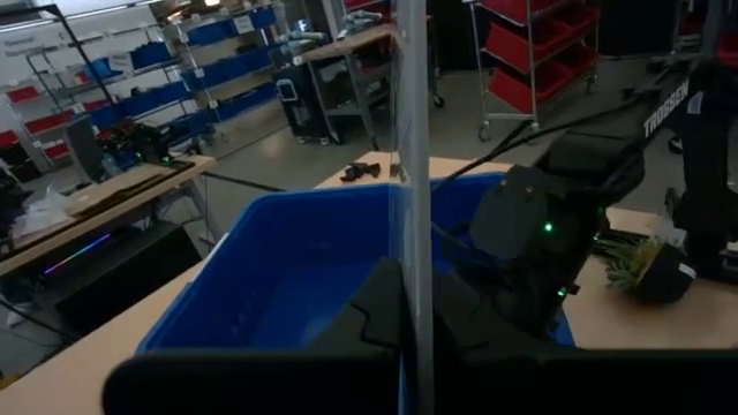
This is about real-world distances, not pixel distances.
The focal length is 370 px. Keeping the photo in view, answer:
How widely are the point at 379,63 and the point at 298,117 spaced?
1.089 metres

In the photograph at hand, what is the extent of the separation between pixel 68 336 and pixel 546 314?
2.055m

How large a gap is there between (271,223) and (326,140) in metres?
3.419

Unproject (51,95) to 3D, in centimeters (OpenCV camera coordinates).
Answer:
(-357.8, -129.5, 412.2)

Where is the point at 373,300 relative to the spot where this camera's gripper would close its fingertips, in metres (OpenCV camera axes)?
(-0.010, -0.001, -0.032)

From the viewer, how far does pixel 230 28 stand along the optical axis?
4.919m

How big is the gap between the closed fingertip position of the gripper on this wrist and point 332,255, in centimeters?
73.4

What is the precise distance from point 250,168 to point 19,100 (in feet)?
8.618

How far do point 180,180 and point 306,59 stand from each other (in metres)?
1.989

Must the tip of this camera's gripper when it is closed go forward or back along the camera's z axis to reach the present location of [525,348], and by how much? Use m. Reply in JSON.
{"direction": "back", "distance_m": 0.051}

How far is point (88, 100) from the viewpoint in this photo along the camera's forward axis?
169.63 inches

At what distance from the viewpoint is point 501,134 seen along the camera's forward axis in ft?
10.281

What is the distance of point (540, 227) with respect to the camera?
0.288 meters

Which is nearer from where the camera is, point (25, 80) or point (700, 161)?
point (700, 161)

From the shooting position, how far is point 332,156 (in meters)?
3.682

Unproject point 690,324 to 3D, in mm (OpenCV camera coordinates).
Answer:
(509, 181, 589)

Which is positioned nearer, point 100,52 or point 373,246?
point 373,246

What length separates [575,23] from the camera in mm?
3212

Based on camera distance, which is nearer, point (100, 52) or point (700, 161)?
point (700, 161)

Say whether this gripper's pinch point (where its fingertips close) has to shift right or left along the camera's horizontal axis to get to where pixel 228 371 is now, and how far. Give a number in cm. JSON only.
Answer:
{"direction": "left", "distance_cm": 2.3}

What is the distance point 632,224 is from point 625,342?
32.2 centimetres

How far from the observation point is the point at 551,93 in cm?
293.3

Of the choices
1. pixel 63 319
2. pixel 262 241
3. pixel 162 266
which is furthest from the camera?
pixel 162 266

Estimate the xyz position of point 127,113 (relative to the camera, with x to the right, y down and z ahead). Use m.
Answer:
(-2.994, -1.195, 4.532)

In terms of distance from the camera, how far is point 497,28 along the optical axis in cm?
292.6

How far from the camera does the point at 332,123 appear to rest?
396.2cm

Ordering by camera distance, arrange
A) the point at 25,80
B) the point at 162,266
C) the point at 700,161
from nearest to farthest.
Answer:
1. the point at 700,161
2. the point at 162,266
3. the point at 25,80
